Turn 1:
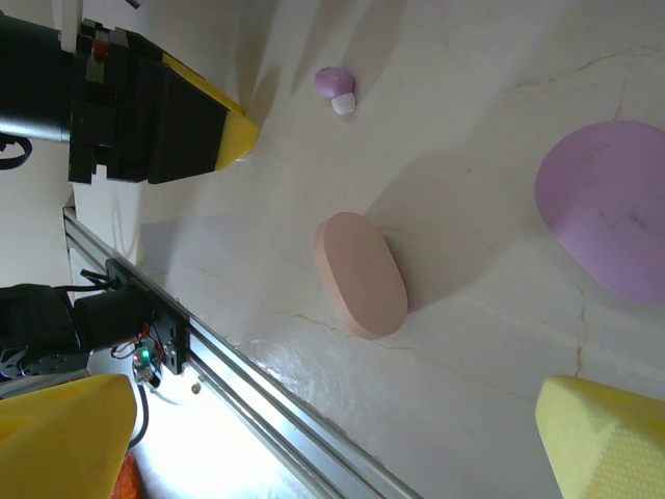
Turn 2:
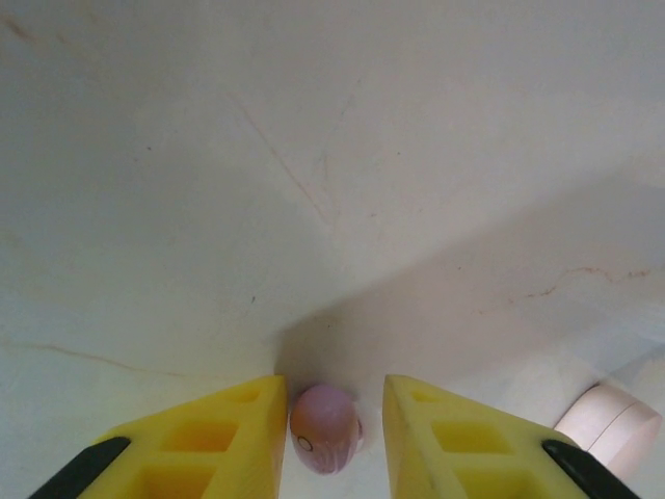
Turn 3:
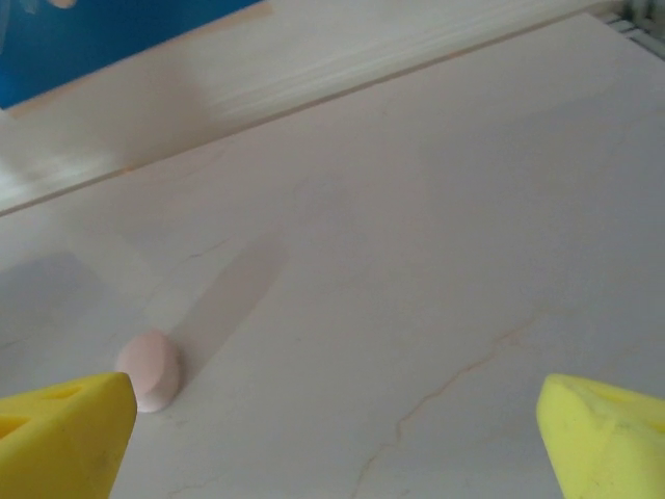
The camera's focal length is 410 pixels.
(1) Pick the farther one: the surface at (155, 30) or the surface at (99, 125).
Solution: The surface at (99, 125), it's more distant.
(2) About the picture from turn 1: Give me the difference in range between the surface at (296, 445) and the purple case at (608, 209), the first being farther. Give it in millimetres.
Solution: 190 mm, approximately.
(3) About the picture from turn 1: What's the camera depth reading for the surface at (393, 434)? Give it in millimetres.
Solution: Estimated at 236 mm.
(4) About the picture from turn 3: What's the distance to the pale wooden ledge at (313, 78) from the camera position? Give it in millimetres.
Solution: Its depth is about 528 mm.
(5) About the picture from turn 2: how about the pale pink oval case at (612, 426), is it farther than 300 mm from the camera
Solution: no
